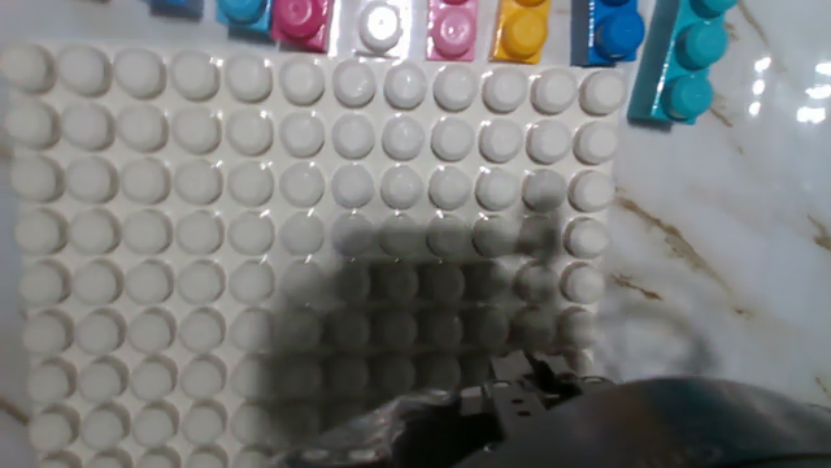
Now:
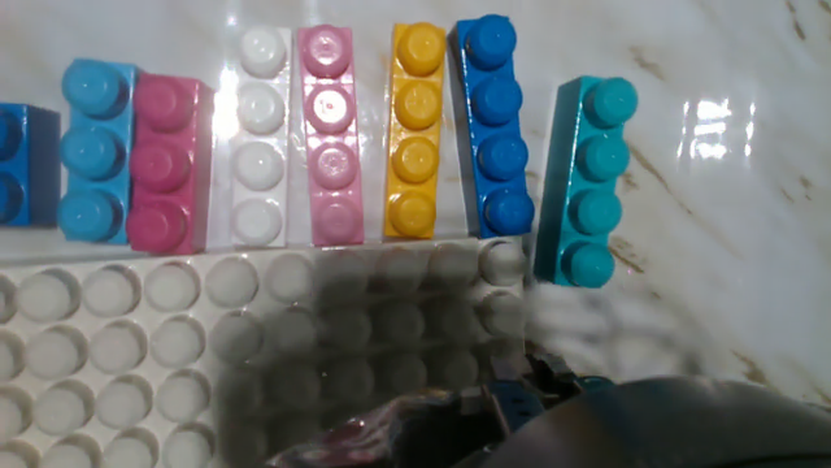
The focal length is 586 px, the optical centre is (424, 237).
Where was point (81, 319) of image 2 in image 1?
[219, 102]
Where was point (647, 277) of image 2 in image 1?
[735, 130]
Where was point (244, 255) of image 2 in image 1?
[366, 60]
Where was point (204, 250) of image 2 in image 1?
[328, 53]
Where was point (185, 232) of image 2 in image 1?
[321, 21]
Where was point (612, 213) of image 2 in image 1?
[718, 44]
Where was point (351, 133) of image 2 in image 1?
out of view
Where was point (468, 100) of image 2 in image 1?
out of view
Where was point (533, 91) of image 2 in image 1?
out of view
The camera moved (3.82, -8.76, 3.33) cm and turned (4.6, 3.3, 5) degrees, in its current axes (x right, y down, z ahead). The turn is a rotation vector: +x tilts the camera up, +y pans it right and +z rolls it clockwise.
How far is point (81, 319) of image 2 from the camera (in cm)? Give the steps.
Same point in image 1: (219, 102)
Lens distortion: small
Without the rotation = (219, 102) rotated by (-4.6, -3.3, -5) degrees = (174, 168)
Parallax in y = 168 − 319 = -151 px
Pixels from centre = 168 − 237 = -69 px
Depth = (focal length × move down − pixels from centre × move ahead) ÷ parallax = (586 × (-8.76) − (-69) × 3.33) ÷ (-151) = (-5133.36 − (-229.77)) ÷ (-151) = -4903.59 ÷ (-151) = 32.5 cm
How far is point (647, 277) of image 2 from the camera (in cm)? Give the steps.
Same point in image 1: (735, 130)
Lens distortion: small
Without the rotation = (735, 130) rotated by (-4.6, -3.3, -5) degrees = (681, 156)
Parallax in y = 156 − 277 = -121 px
Pixels from centre = 156 − 237 = -81 px
Depth = (focal length × move down − pixels from centre × move ahead) ÷ parallax = (586 × (-8.76) − (-81) × 3.33) ÷ (-121) = (-5133.36 − (-269.73)) ÷ (-121) = -4863.63 ÷ (-121) = 40.2 cm
